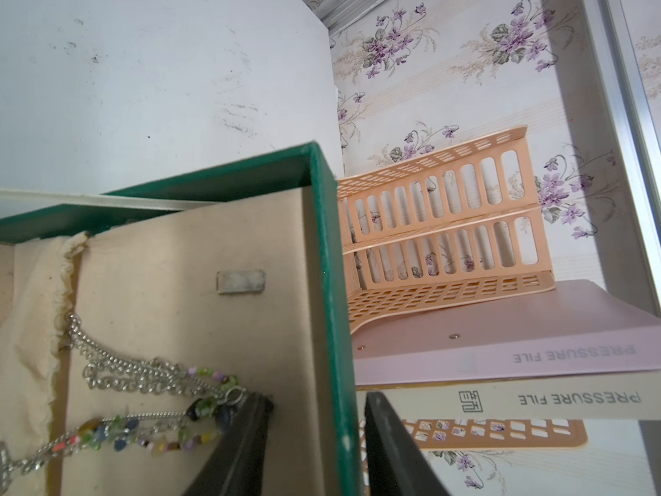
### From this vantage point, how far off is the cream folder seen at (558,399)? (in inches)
7.0in

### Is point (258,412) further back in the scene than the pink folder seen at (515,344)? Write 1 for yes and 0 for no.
0

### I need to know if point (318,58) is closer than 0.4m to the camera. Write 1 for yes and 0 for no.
0

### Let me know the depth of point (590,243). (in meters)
0.405m

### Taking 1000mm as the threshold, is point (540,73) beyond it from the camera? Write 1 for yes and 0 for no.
0

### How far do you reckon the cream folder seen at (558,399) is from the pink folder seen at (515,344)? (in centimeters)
3.3cm

